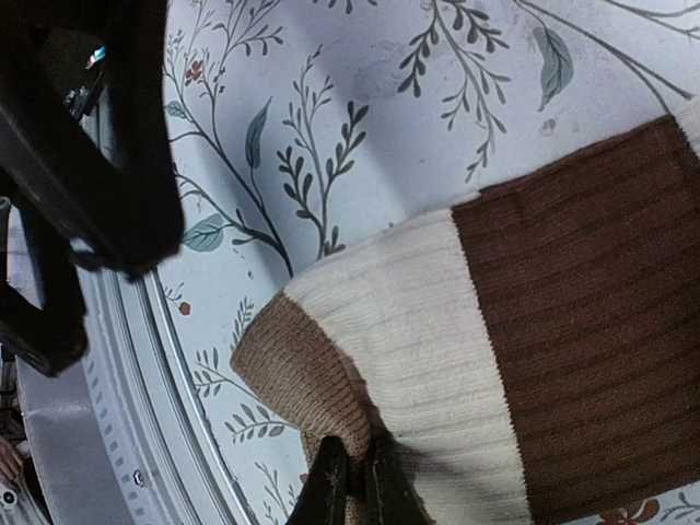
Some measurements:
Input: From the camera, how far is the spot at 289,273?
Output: It's about 0.118 m away.
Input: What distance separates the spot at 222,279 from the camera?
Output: I'd estimate 0.135 m.
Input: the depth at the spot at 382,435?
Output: 0.084 m or so.
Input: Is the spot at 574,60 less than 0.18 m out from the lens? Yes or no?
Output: yes
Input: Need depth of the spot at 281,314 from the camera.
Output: I'd estimate 0.096 m.
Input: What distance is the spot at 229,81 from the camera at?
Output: The spot at 229,81 sits about 0.148 m away.
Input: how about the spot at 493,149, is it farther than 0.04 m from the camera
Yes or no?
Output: yes
